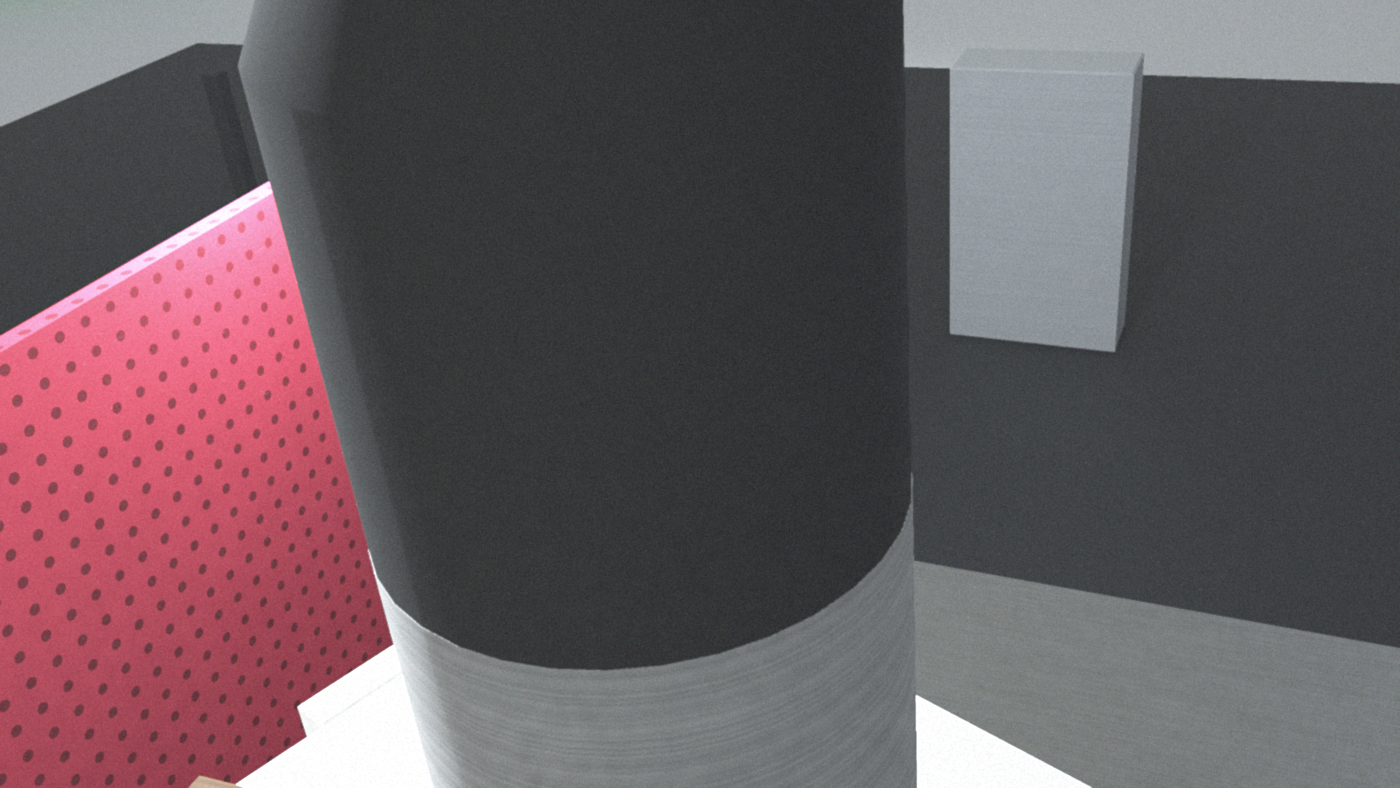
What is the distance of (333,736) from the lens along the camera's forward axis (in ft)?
1.31

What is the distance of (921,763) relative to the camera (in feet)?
1.21

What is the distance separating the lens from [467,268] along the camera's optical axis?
15.3cm

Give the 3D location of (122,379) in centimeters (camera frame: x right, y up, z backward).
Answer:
(-41.6, 1.0, -96.8)

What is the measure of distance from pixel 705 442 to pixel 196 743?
3.423 ft

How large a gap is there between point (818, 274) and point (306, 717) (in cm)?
30.3

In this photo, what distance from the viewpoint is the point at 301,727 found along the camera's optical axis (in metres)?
1.21

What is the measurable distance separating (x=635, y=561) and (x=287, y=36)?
0.250 feet

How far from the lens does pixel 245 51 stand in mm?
168

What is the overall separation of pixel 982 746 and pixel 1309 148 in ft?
13.07

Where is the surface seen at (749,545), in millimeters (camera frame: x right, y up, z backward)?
(6, -20, -176)

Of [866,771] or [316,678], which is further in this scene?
[316,678]

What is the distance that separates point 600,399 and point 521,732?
0.193 feet

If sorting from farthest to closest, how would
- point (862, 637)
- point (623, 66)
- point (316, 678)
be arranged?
point (316, 678), point (862, 637), point (623, 66)

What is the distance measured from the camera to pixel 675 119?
0.477ft

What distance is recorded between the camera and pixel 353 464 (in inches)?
7.44

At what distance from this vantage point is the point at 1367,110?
410.4 cm

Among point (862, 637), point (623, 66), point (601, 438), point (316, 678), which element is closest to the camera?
point (623, 66)

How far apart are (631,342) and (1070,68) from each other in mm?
2762

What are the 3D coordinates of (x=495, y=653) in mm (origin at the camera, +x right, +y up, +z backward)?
(-28, -36, -185)

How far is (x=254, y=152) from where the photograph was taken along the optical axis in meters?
4.76

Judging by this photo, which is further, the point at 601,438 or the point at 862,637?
the point at 862,637
